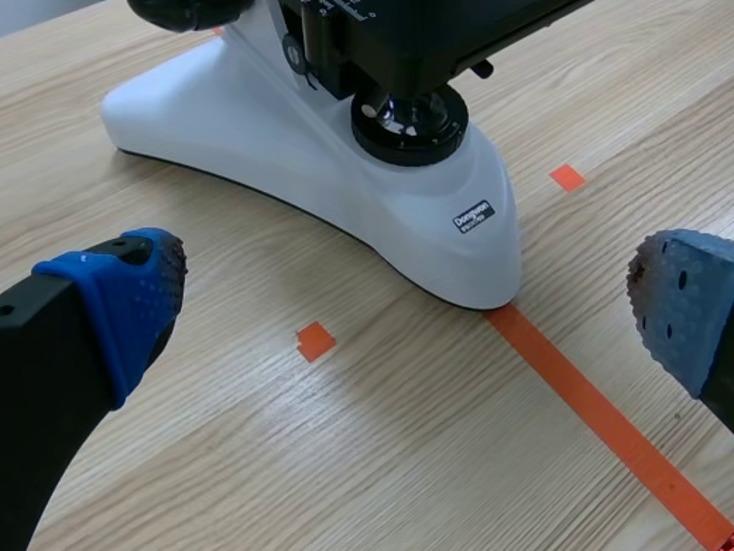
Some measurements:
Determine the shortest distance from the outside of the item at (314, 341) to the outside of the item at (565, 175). 7.7 in
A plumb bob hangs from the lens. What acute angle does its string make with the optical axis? 31 degrees
